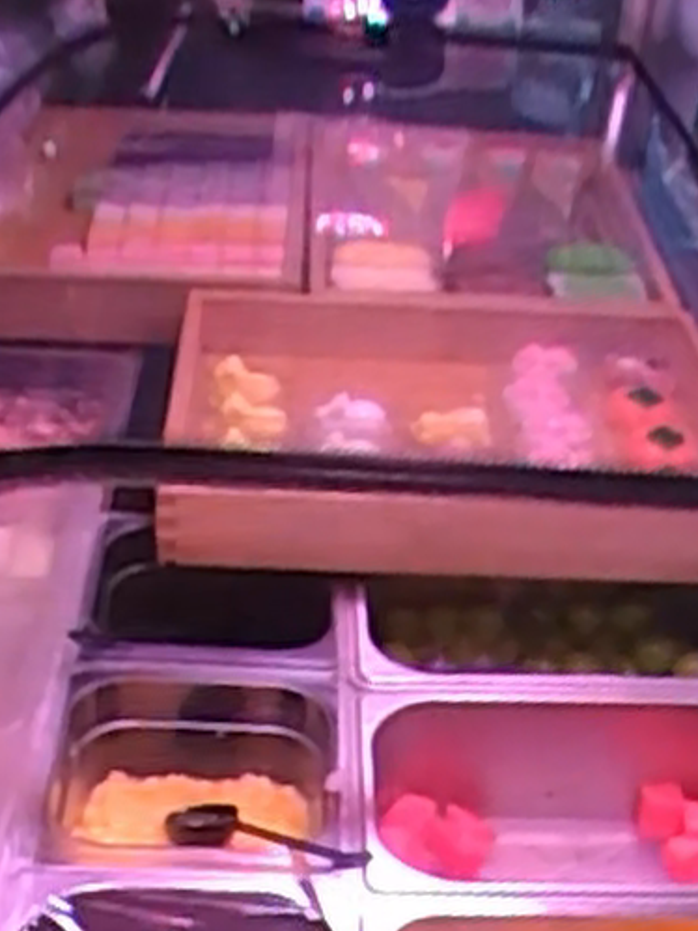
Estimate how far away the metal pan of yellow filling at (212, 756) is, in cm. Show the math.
Opposite edges: (55, 769), (334, 747)
True span ≈ 15.4 cm
Span in the image = √((334 - 55)² + (769 - 747)²) = 280 px
Focal length ≈ 1460 px
Distance = focal length · true span / span in the image = 1460 · 15.4 / 280 = 80.3 cm
